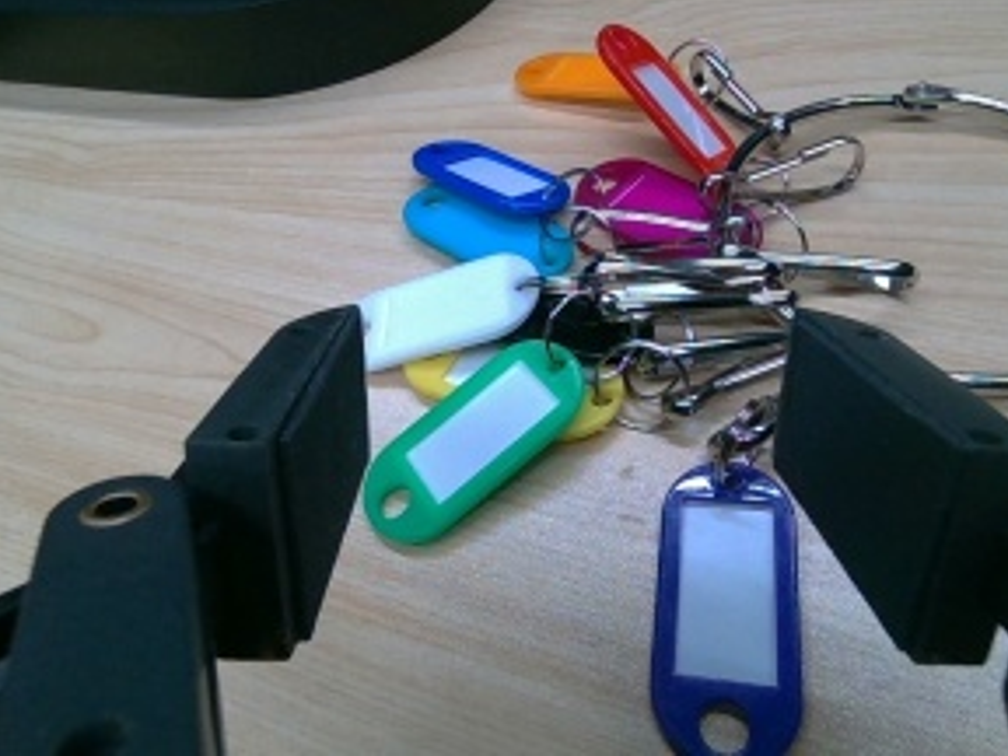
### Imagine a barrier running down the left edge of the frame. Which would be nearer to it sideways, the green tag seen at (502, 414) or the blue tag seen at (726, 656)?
the green tag

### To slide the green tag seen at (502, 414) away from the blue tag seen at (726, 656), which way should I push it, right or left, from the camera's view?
left

